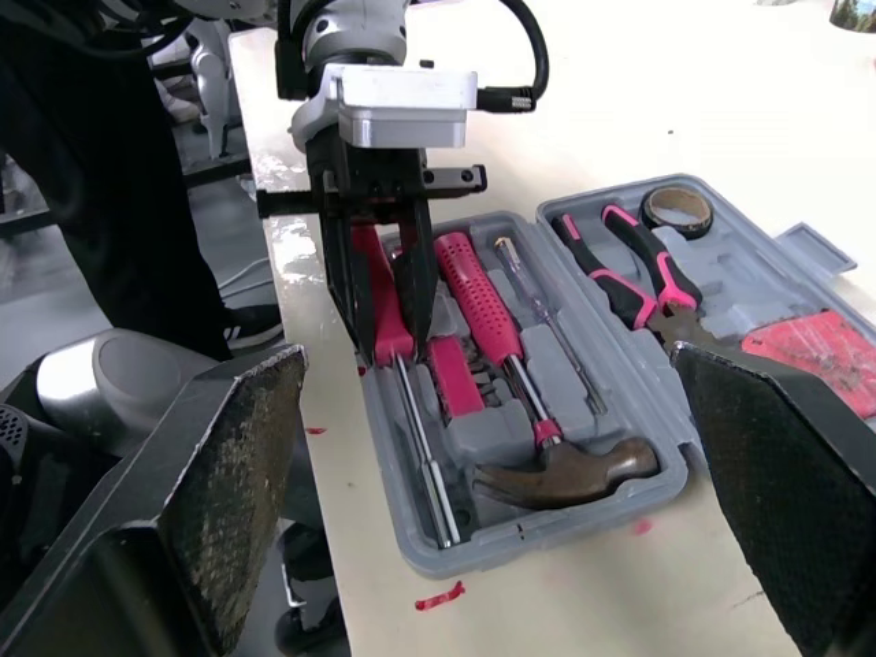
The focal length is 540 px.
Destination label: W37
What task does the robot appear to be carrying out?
The robot appears to be placing a tool into, or removing one from, a toolbox.

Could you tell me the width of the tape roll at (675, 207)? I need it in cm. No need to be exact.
In reality, the tape roll at (675, 207) is 4 centimetres wide.

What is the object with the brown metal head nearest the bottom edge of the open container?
It is a claw hammer.

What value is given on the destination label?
The destination label gives the value W37.

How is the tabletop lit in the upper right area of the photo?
It is brightly lit and appears nearly white from overexposure.

